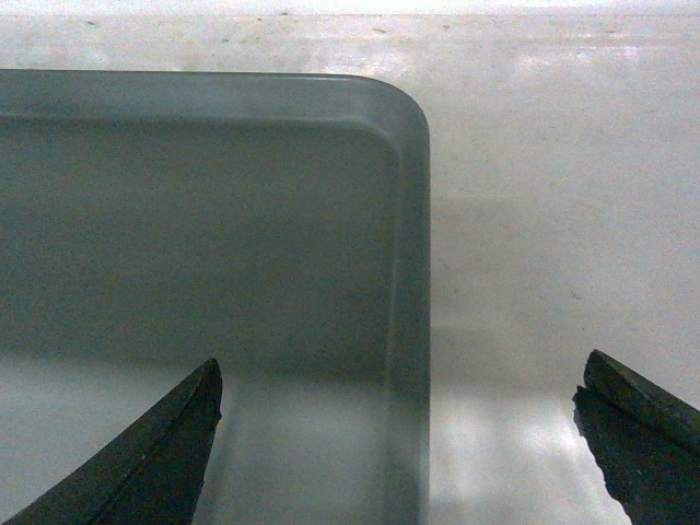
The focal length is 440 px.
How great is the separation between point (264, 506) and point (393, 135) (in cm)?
13.1

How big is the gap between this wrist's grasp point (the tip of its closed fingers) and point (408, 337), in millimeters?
14

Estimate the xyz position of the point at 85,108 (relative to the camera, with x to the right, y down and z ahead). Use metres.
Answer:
(-0.126, -0.076, 0.202)

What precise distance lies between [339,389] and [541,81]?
6.52 inches

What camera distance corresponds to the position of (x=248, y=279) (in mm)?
133

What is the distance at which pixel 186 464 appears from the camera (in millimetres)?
82

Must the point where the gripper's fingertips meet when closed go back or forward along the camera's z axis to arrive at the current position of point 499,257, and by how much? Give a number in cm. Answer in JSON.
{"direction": "forward", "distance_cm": 3.5}

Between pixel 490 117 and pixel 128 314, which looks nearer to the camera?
pixel 128 314

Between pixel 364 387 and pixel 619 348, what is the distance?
6.9cm

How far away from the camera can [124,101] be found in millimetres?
198

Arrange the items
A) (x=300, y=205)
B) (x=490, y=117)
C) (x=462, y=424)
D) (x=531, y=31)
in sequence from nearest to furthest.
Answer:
(x=462, y=424) < (x=300, y=205) < (x=490, y=117) < (x=531, y=31)

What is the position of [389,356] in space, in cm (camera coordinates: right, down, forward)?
(0.9, 2.2, 11.4)

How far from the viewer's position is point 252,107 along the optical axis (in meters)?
0.189

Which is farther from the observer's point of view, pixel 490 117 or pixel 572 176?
pixel 490 117

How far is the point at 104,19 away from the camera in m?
0.242

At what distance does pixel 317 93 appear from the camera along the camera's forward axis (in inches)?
7.00

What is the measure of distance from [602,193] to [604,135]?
0.034m

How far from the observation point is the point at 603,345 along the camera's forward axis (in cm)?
11.7

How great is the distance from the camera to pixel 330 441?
102mm

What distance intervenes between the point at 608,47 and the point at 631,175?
87mm

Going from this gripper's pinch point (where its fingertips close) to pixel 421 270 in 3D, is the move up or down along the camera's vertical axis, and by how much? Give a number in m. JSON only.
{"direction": "up", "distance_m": 0.023}

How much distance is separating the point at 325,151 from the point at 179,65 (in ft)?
0.342

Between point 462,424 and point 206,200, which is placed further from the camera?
point 206,200

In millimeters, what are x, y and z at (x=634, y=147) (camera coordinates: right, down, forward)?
(105, -47, 164)

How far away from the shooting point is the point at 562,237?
0.140 m

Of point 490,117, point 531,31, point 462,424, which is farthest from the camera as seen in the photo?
point 531,31

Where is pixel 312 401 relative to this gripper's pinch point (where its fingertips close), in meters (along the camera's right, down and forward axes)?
(-0.020, 0.009, 0.007)
